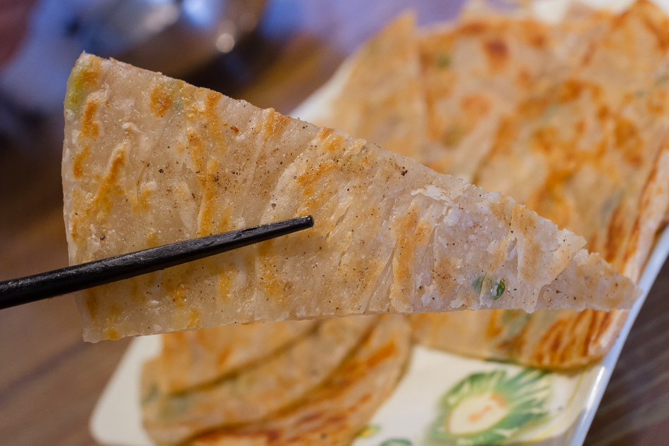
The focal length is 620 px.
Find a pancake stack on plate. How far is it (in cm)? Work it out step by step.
Position in the image: (277, 383)
Opposite edges: (144, 409), (408, 356)
Apparent size = √((408 - 144)² + (409 - 356)²) = 269 px
Real size ≈ 7.3 cm
Depth = focal length × real size / apparent size = 620 × 7.3 / 269 = 16.8 cm
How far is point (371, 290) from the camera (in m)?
0.12
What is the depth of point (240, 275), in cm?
11.8
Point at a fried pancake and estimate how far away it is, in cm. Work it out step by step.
Position in the image: (274, 176)
Opposite edges: (63, 172), (637, 294)
Apparent size = √((637 - 63)² + (294 - 172)²) = 587 px
Real size ≈ 11.3 cm
Depth = focal length × real size / apparent size = 620 × 11.3 / 587 = 11.9 cm
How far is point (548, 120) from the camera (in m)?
0.18
